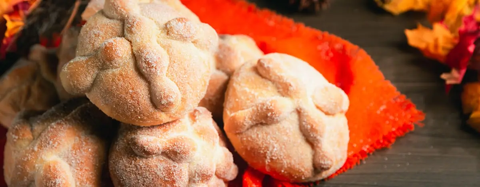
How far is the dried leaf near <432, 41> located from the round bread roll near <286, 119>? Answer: 21.0 centimetres
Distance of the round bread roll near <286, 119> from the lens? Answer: 42.2 centimetres
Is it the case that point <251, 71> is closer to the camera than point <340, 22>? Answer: Yes
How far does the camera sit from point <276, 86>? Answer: 42.8 centimetres
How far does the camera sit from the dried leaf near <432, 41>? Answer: 54.4 centimetres
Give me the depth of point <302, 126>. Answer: 42.1 centimetres
